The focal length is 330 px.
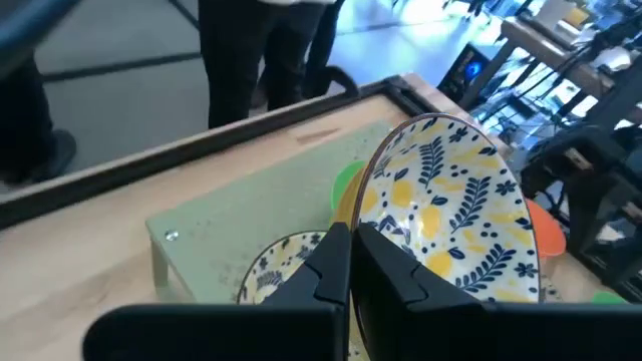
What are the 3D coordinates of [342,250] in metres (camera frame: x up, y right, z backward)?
(-0.017, 0.005, -0.083)

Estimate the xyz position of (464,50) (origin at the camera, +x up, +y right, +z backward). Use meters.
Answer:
(1.023, 1.087, -2.472)

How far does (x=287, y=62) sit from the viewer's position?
3.518ft

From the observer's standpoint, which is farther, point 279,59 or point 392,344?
point 279,59

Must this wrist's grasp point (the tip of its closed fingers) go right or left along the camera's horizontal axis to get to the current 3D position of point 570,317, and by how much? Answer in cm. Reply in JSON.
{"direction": "right", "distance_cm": 1.7}

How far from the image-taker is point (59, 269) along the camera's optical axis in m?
0.34

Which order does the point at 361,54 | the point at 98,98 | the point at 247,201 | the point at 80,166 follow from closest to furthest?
the point at 247,201, the point at 80,166, the point at 98,98, the point at 361,54

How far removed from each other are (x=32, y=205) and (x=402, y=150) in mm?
420

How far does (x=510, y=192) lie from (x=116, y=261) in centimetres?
38.8

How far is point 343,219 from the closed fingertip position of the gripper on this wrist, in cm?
0.8

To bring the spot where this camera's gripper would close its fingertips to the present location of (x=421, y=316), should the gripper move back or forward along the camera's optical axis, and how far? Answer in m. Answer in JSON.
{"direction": "back", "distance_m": 0.058}

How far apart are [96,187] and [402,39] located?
10.826ft

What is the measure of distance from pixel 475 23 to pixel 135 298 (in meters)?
5.01

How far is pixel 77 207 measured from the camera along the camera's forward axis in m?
0.38

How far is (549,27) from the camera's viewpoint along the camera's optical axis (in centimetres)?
173.9

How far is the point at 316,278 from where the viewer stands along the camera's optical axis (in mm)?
68

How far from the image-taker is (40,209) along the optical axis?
363 mm

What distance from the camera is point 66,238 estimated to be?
1.168 ft

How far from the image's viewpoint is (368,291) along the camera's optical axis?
0.269 feet

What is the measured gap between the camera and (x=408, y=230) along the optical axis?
16.2cm

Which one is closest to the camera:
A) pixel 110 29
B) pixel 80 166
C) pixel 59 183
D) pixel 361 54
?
pixel 59 183

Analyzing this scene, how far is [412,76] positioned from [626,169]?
2.039 feet

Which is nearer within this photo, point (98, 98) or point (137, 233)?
point (137, 233)

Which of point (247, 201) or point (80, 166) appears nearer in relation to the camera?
point (247, 201)

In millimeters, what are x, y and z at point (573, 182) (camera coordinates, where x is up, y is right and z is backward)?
(2, 267, -343)

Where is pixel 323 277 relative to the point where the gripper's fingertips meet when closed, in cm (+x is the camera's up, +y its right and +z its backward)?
(-0.1, -1.0, 4.1)

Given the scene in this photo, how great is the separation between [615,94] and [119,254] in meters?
0.74
